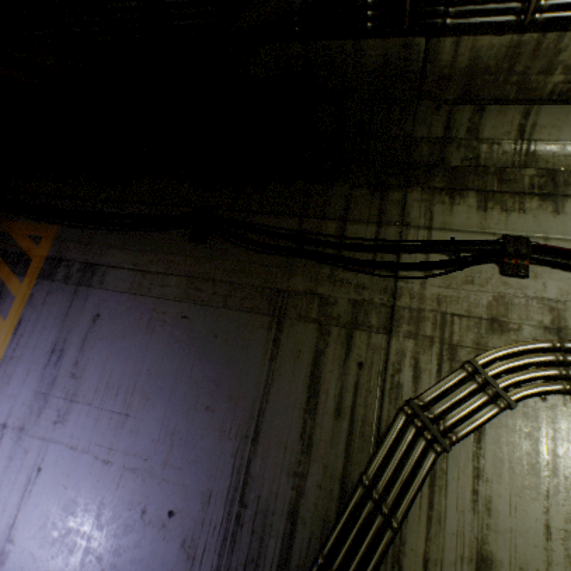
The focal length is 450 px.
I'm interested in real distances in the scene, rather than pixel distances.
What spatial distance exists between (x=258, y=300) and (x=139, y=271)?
140cm

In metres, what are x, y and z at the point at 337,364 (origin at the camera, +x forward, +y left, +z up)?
(4.11, -0.43, -0.69)

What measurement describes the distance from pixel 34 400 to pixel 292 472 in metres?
2.68

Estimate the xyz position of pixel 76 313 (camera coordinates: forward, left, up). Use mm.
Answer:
(4664, 2298, -309)

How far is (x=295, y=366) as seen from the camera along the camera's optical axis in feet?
13.6

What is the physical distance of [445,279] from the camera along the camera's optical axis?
428 cm

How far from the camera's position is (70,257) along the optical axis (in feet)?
16.3

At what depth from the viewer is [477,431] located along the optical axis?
3.78 m

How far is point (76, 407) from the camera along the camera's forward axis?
168 inches

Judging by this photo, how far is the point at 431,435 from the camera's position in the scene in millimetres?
3729

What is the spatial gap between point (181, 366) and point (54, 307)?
1720 mm

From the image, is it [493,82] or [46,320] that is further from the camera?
[46,320]

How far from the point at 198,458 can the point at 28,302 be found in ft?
8.77

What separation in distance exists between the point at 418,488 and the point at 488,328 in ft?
4.71

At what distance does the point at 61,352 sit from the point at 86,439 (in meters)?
0.97

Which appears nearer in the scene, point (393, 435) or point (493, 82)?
point (393, 435)

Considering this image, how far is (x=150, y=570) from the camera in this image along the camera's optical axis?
366cm

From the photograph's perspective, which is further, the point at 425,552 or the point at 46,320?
the point at 46,320

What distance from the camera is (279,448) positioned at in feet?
12.8

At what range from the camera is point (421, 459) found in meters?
3.71

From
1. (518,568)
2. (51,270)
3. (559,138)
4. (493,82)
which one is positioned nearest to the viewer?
(518,568)

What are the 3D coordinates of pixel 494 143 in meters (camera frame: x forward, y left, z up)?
(4.66, -2.01, 1.40)

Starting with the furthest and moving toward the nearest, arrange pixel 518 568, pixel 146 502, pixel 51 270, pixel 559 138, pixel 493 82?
pixel 51 270, pixel 559 138, pixel 493 82, pixel 146 502, pixel 518 568
